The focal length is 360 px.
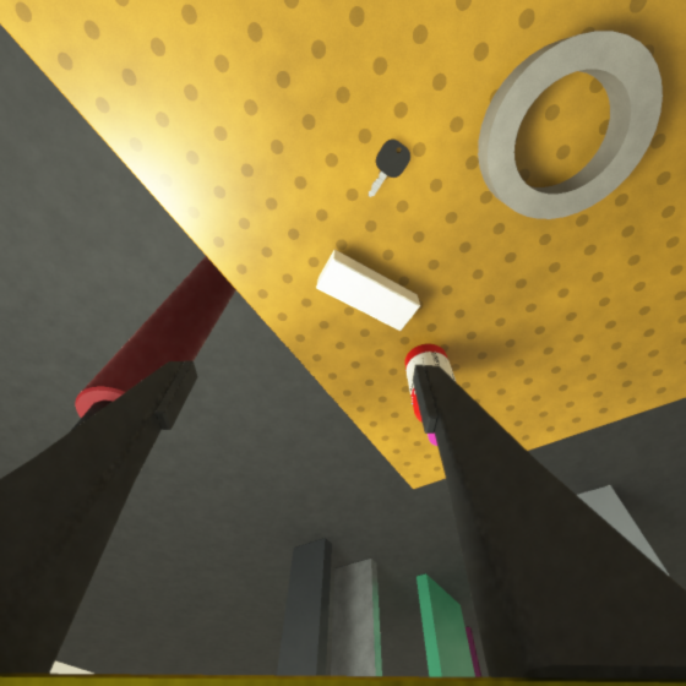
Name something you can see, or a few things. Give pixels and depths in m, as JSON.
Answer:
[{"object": "block", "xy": [368, 290], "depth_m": 0.323}, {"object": "key", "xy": [390, 162], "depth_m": 0.283}]

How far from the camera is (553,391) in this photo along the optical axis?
0.418 m

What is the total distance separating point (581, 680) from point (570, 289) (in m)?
0.364

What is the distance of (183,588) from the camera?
2326 millimetres

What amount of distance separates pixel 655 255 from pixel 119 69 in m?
0.460

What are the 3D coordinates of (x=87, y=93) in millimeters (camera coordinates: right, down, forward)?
(-188, -184, 266)

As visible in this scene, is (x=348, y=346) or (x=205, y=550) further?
(x=205, y=550)

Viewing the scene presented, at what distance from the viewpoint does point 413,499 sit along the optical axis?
170.1cm

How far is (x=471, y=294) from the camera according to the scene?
35.0 centimetres

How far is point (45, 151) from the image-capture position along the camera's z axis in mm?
897

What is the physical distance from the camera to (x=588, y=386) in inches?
16.22

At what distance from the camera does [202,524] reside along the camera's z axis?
6.161 ft

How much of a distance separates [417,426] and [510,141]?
12.64 inches

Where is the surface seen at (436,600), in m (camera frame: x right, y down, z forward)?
(0.539, 1.483, 2.075)

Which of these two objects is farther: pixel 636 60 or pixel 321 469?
pixel 321 469

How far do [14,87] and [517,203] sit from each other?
1.144 metres

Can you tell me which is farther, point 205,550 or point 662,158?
point 205,550

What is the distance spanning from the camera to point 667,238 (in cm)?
31.5
